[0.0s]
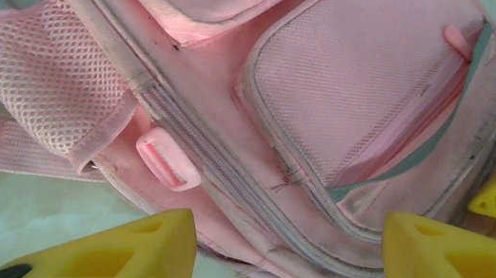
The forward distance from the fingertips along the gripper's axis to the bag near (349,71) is 14.2 cm.
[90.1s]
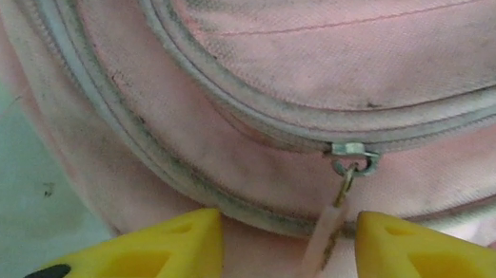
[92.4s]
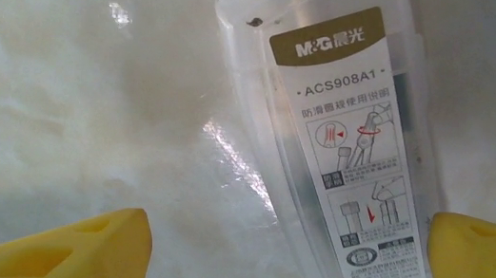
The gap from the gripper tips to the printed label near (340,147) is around 2.4 cm.
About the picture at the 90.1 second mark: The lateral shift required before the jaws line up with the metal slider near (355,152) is 1.5 cm to the right.
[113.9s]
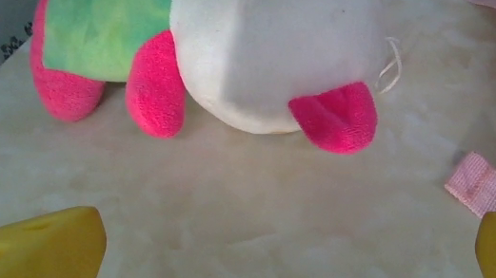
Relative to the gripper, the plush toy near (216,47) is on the left.
